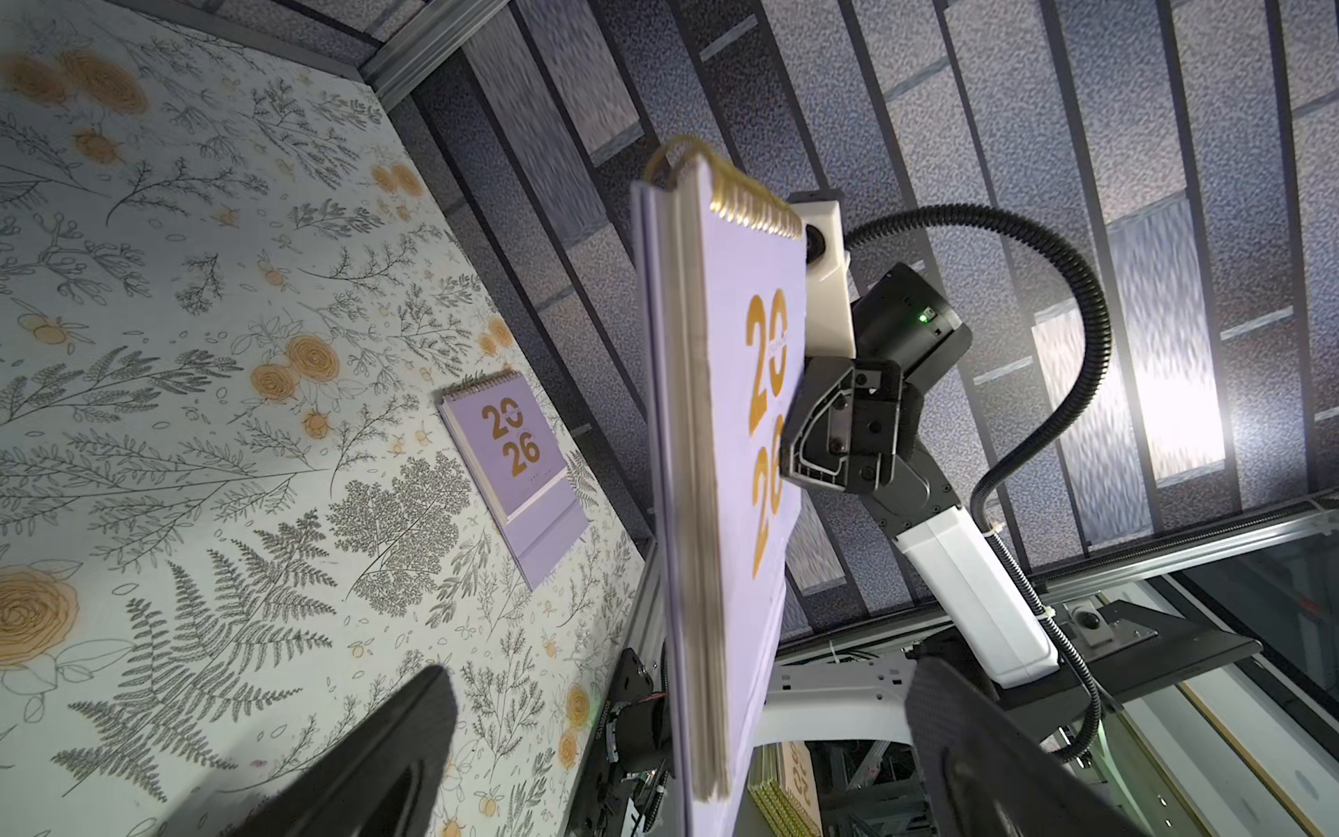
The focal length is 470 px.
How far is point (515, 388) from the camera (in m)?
0.596
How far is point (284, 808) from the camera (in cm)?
6.1
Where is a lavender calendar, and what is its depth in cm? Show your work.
Location: (499, 428)
Opposite edges: (475, 380), (563, 555)
Span in the image = √((563 - 475)² + (555 - 380)²) = 196 px
Physical span ≈ 22.1 cm
Depth = focal length · physical span / span in the image = 470 · 22.1 / 196 = 53.0 cm
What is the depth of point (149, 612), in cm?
25.2
